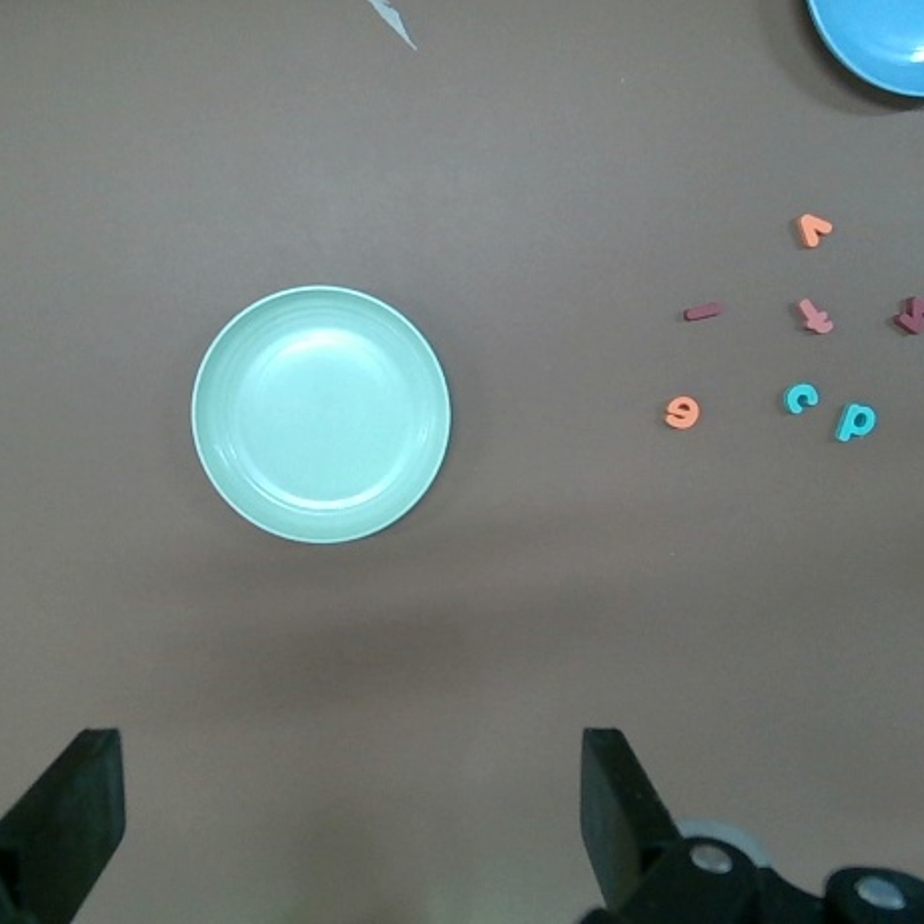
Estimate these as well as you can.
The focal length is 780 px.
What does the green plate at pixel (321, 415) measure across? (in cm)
19.9 cm

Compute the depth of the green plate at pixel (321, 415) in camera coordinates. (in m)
0.612 m

